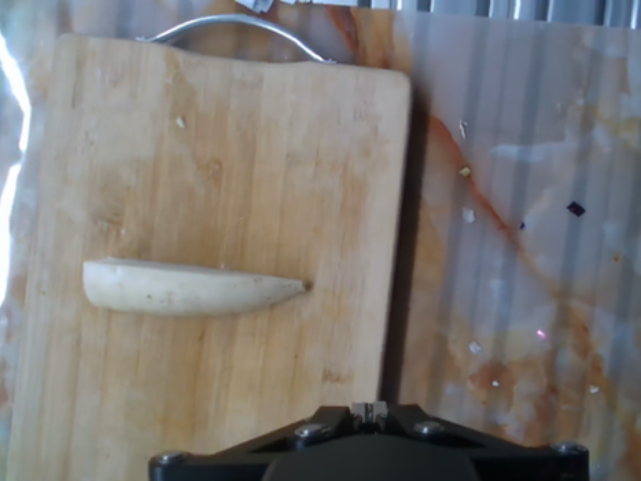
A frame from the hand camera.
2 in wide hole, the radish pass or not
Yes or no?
yes

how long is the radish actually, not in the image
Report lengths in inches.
4.8 in

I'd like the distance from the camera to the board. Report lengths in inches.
16.1 in

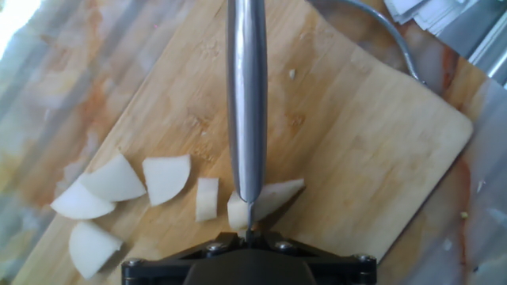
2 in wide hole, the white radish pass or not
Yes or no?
yes

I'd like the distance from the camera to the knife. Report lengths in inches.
5.8 in

